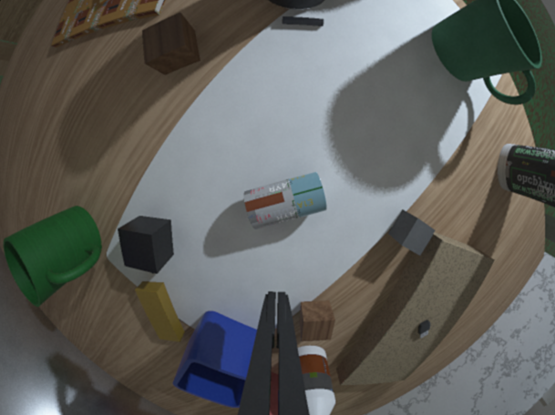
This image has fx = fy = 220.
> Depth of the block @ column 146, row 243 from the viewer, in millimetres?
165
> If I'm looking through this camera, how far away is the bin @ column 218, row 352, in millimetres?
180
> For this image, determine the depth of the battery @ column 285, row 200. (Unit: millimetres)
162
